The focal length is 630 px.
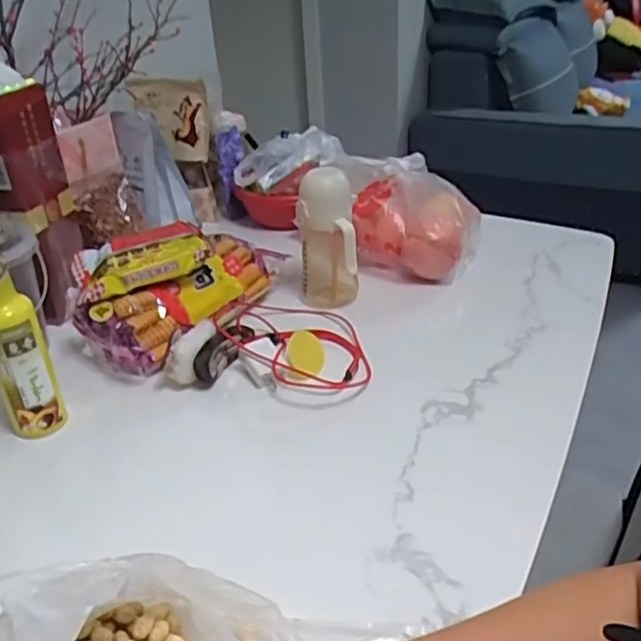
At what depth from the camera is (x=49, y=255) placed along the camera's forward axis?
787 mm

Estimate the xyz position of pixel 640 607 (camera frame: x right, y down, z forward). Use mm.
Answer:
(178, 160, 350)

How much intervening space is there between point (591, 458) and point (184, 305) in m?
1.25

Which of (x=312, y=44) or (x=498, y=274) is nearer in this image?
(x=498, y=274)

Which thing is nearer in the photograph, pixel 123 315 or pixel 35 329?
pixel 35 329

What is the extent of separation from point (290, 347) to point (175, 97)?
54.5 centimetres

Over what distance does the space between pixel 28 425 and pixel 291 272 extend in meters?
0.41

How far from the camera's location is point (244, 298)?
0.80 meters

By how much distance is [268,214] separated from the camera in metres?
1.04

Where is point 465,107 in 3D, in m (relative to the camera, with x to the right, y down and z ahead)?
(0.539, -0.790, 2.344)

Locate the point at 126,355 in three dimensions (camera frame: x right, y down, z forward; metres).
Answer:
(-0.207, 0.038, 0.670)

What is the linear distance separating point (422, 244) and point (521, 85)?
1839 millimetres

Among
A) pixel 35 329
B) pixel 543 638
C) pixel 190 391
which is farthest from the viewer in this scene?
pixel 190 391

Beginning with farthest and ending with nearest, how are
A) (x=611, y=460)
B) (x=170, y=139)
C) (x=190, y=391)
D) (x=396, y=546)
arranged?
(x=611, y=460)
(x=170, y=139)
(x=190, y=391)
(x=396, y=546)

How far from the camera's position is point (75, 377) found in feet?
2.30

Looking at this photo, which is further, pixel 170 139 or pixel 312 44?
pixel 312 44

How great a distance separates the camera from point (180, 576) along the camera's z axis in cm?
40.5

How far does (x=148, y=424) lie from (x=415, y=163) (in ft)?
1.68

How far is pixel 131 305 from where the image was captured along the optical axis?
70.7 cm

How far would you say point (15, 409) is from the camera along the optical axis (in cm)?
60.6

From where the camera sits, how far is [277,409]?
64.9 centimetres

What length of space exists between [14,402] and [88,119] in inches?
18.39

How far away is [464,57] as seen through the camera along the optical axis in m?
2.31
